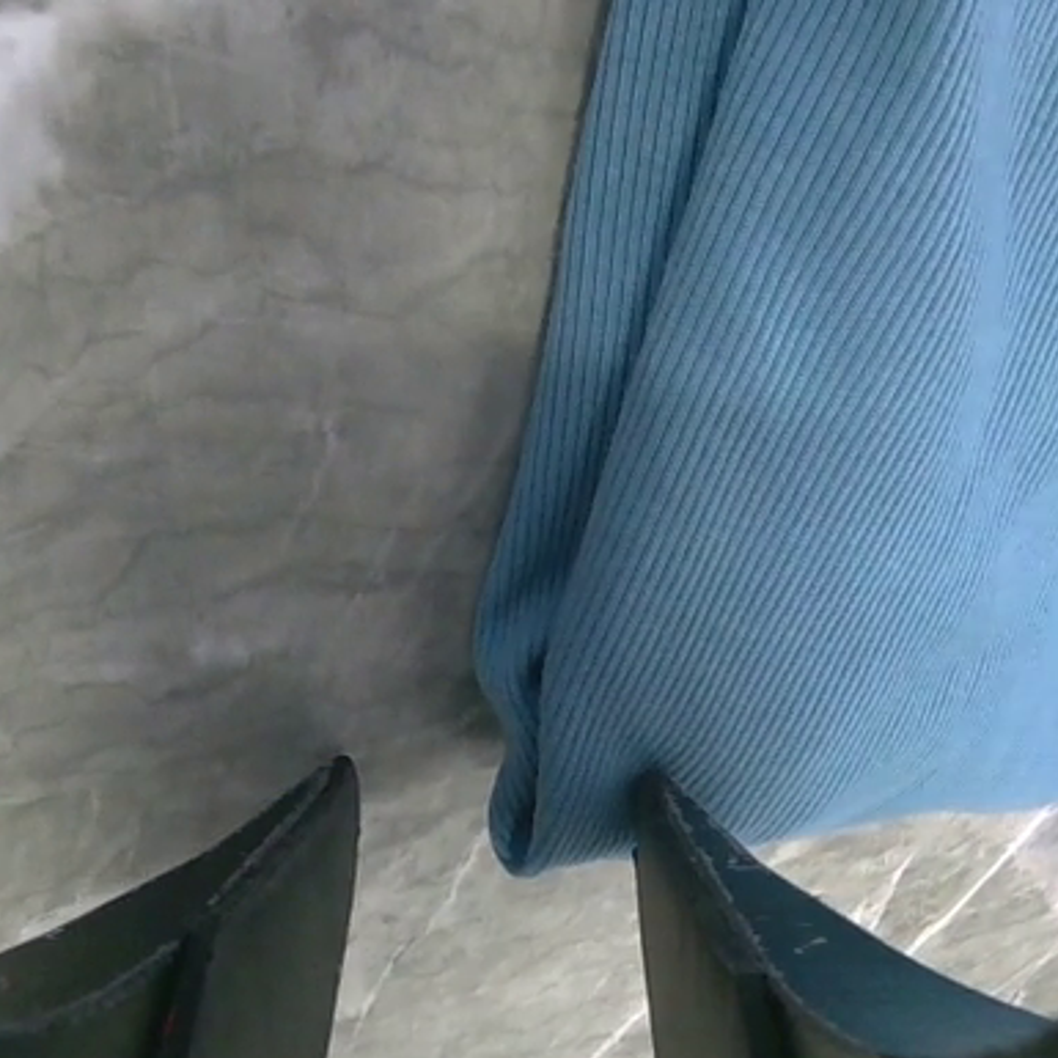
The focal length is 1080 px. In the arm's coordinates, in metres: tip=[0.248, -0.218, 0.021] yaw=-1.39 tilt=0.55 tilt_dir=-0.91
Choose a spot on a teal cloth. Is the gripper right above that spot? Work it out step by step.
Teal cloth: at (976, 391)
Going straight down, the gripper lands at: (457, 742)
Gap right in the picture ≈ 0.061 m
Gap up in the picture ≈ 0.052 m
Picture right, in the arm's axes = (cos(yaw), sin(yaw)) = (cos(-1.39), sin(-1.39)) = (0.180, -0.984)
Picture up, in the arm's axes = (-sin(yaw), cos(yaw)) = (0.984, 0.180)
Move = gap right × picture right + gap up × picture up = 0.061 × (0.180, -0.984) + 0.052 × (0.984, 0.180) = (0.062, -0.051) m
Target = tip + move = (0.248, -0.218) + (0.062, -0.051) = (0.310, -0.269) m
Length of the move = √(0.062² + (-0.051)²) = 0.080 m
Lined up (within 0.02 m)? 0.080 ≥ 0.02, so no
